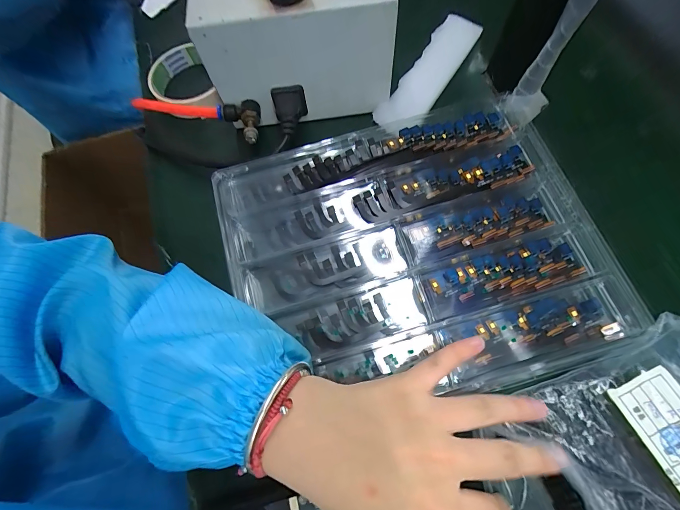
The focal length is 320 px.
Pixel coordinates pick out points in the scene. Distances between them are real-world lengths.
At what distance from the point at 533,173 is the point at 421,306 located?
144 mm

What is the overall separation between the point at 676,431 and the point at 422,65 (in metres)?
0.34

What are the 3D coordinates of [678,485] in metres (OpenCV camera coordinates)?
(0.189, 0.128, 0.180)

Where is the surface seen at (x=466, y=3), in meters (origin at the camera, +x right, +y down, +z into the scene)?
(0.148, -0.294, 0.378)

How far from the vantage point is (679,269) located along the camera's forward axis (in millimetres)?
537

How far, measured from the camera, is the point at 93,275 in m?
0.20

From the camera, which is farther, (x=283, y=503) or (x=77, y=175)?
(x=77, y=175)

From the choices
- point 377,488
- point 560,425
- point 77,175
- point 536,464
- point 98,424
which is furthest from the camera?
point 77,175

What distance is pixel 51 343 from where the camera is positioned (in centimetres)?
20.8

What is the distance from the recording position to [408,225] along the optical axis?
254 mm

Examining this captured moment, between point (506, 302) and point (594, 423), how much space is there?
0.09 metres

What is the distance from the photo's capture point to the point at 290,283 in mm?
253

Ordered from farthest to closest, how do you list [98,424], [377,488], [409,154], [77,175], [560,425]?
[77,175]
[98,424]
[409,154]
[560,425]
[377,488]

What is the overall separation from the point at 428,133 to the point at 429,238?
9.3 centimetres

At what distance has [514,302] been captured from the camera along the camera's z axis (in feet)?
0.77

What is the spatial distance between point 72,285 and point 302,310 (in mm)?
147

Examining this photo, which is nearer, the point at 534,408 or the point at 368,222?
the point at 534,408

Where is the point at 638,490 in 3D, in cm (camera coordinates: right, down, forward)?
(17.4, 13.7, 18.8)

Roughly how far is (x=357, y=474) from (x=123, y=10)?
64.7 centimetres

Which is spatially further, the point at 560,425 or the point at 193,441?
the point at 560,425

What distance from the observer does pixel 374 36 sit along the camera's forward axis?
298mm

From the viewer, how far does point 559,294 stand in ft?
0.77

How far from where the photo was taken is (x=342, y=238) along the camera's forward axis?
0.25 meters
